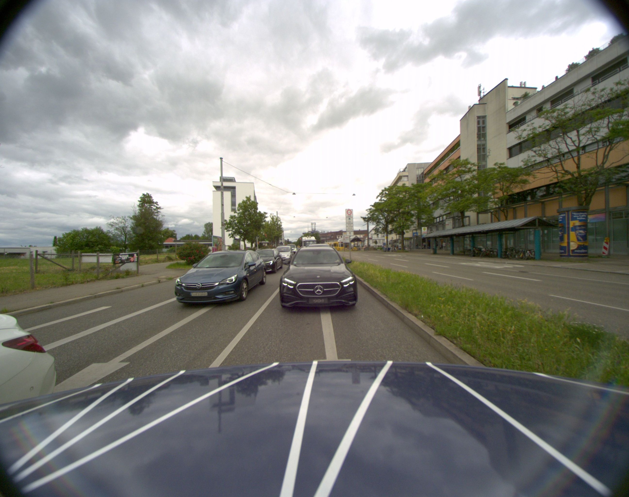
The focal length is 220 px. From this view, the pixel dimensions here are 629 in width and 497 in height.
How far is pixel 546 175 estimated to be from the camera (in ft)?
85.8

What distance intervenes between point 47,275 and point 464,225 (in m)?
41.8

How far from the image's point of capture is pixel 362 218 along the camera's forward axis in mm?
49197

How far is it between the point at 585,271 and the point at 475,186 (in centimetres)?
1923

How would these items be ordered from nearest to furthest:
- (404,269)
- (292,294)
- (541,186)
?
1. (292,294)
2. (404,269)
3. (541,186)

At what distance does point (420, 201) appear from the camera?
125ft

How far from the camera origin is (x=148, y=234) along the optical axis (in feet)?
160

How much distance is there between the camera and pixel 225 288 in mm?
5585

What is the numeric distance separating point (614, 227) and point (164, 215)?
75.2 m

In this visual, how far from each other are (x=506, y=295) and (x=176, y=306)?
1006cm

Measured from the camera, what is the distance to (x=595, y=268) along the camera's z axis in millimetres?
14002

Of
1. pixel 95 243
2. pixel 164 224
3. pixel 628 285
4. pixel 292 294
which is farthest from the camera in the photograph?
pixel 164 224

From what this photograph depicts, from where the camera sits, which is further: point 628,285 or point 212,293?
point 628,285

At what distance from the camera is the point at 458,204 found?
89.6ft

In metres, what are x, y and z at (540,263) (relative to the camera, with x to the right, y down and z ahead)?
(17.78, 0.99, 17.46)

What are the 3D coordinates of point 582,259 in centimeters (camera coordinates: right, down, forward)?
(1998, 64, 1655)

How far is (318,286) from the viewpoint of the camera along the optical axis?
478 cm

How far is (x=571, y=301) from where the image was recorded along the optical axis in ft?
21.9

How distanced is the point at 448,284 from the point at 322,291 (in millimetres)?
7268

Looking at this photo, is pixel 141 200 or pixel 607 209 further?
pixel 141 200

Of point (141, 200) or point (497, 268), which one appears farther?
point (141, 200)

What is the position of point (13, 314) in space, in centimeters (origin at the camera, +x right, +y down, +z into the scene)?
(-776, 163, 566)

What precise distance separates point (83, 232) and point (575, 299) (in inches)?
2317
